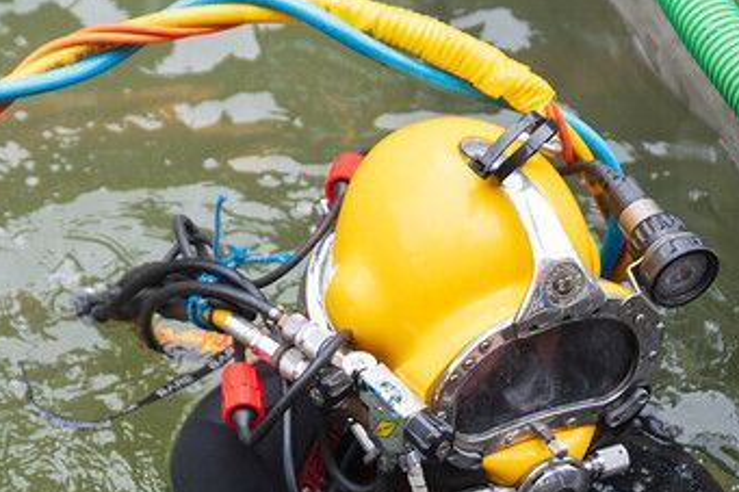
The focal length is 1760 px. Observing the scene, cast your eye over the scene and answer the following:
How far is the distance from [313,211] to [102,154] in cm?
53

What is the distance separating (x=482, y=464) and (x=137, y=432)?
3.14 ft

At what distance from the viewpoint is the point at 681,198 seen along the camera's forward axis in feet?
13.1

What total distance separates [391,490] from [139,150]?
1.39 metres

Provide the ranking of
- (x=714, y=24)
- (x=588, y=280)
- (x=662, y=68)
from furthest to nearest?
(x=662, y=68)
(x=714, y=24)
(x=588, y=280)

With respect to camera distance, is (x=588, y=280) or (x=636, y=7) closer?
(x=588, y=280)

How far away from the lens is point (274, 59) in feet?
14.0

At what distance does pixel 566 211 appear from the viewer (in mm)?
2688

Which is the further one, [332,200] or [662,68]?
[662,68]

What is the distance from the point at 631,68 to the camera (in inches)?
172

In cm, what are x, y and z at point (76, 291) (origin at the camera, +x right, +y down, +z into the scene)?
(-60, 9, 362)

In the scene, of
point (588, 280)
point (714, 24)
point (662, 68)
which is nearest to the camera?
point (588, 280)

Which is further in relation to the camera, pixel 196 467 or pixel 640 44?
pixel 640 44

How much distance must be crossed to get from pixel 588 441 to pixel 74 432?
3.65 feet

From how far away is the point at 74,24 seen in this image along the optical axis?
4356 mm

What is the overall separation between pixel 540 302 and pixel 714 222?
1464 mm

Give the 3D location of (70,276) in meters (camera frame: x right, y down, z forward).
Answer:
(-0.63, 0.06, 3.67)

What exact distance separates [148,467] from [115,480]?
68 millimetres

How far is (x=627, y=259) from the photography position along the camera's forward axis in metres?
2.94

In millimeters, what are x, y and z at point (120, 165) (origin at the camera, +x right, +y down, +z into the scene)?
(-560, -180, 3960)

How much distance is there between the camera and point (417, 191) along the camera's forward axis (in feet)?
8.74

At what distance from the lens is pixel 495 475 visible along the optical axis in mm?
2615

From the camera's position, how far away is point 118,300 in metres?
2.93
